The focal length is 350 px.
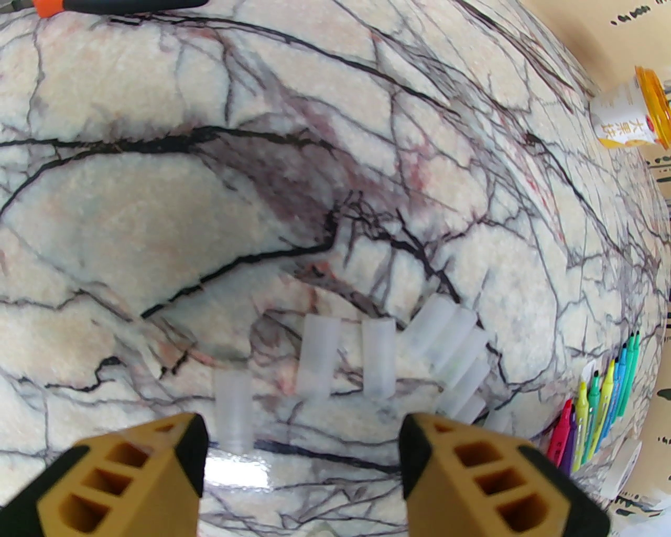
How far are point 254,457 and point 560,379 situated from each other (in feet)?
0.800

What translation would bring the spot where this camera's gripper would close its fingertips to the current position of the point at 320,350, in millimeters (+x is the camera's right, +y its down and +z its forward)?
(12, -5, 60)

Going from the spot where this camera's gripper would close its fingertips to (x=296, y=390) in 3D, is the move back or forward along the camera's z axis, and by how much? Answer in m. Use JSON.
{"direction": "forward", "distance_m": 0.057}

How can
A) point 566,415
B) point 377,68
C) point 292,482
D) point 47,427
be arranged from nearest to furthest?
point 47,427
point 292,482
point 377,68
point 566,415

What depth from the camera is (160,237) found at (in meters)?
0.134

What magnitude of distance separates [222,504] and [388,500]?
9.5 centimetres

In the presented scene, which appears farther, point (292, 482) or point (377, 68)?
point (377, 68)

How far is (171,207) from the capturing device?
136 mm

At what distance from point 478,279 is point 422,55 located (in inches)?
5.52

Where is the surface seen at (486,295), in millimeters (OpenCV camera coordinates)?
(106, 22, 183)

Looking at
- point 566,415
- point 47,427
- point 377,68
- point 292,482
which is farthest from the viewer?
point 566,415

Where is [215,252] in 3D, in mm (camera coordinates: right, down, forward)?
(-36, -2, 141)

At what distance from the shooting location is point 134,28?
0.130m

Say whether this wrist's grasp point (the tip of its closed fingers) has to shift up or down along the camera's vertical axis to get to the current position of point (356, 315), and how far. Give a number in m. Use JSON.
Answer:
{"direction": "up", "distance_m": 0.020}

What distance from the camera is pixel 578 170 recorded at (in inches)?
9.16

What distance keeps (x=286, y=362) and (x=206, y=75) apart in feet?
0.443

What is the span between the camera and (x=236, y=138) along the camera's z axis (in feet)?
0.475

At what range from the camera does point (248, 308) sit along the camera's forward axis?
0.144 meters

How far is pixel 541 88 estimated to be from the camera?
0.223m

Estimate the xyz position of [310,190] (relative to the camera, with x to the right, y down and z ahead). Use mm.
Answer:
(2, -30, 154)

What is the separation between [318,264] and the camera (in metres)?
0.154

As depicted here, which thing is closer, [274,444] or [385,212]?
[274,444]

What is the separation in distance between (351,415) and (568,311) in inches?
7.92

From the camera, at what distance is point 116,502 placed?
0.146 feet

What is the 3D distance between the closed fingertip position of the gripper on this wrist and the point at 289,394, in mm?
58

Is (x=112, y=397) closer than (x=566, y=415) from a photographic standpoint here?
Yes

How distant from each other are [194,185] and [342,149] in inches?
2.75
